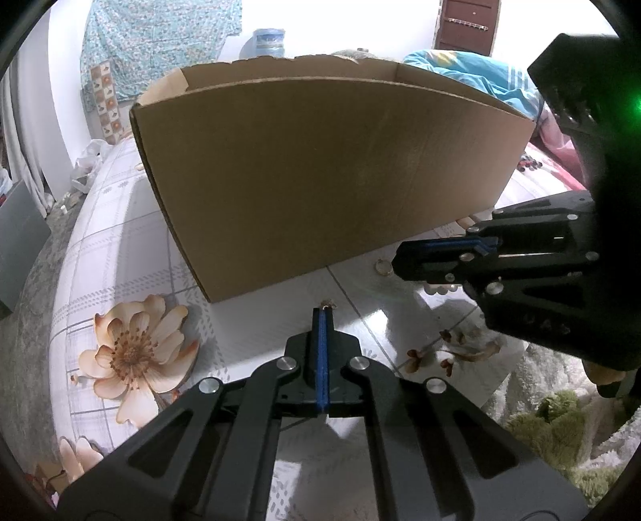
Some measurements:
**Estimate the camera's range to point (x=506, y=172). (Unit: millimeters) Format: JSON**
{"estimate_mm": 179}

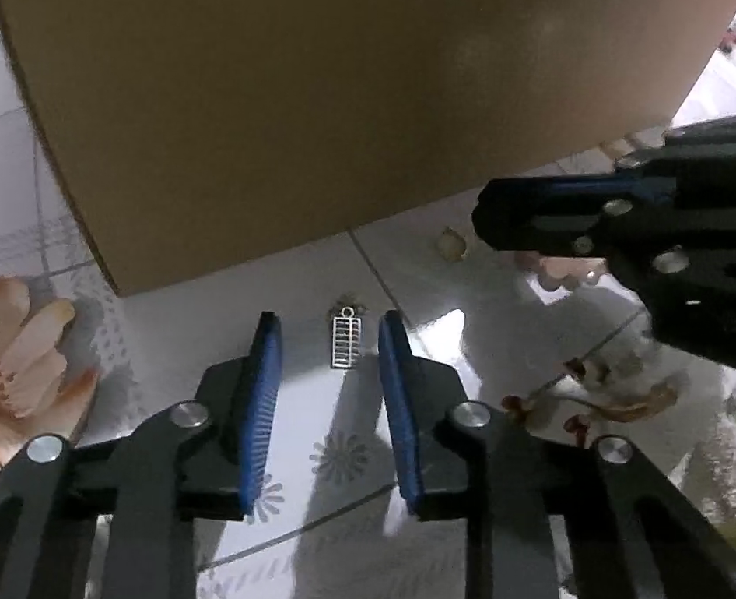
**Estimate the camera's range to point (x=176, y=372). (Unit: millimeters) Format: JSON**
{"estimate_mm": 123}

